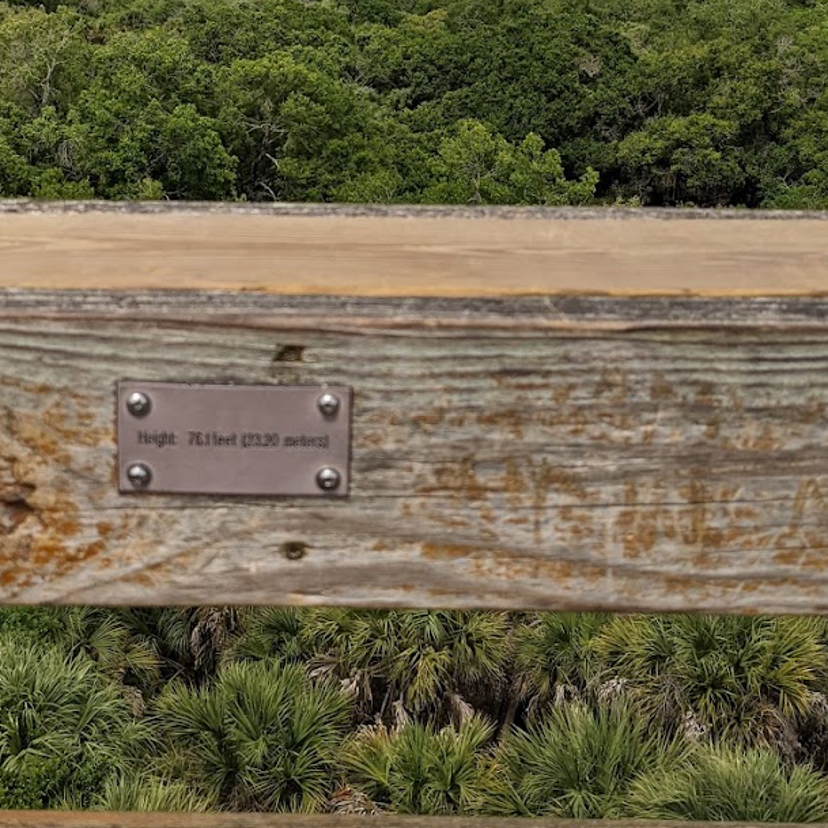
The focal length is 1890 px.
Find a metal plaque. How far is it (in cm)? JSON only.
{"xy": [233, 439], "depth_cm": 83.8}
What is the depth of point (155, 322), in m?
0.83
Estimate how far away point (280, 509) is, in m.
0.85
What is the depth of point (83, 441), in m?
0.85
